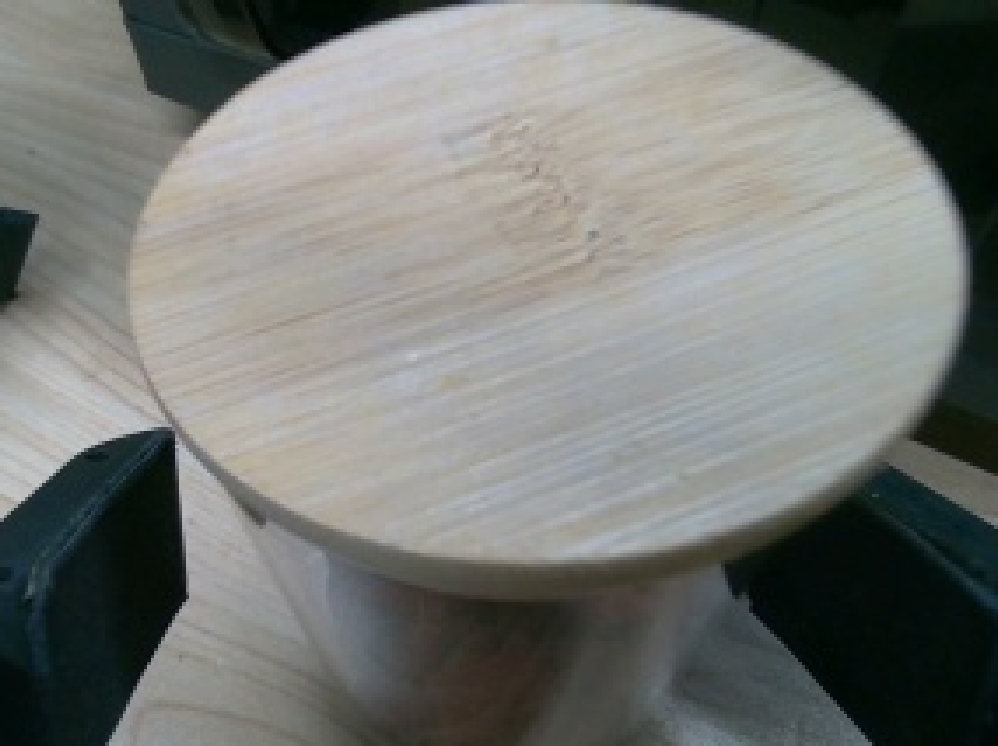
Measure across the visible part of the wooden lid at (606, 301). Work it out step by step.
Actual span: about 6.3 cm
Edge pixels: (131, 301), (964, 301)
Span in the image = 964 - 131 = 833 px
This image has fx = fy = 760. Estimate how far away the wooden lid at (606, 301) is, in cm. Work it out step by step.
Depth = focal length * actual span / span in the image = 760 * 6.3 / 833 = 5.7 cm
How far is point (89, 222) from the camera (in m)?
0.204
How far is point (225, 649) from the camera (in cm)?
13.2
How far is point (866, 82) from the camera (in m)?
0.076
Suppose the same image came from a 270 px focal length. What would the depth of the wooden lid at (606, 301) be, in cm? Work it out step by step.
Depth = focal length * actual span / span in the image = 270 * 6.3 / 833 = 2.0 cm
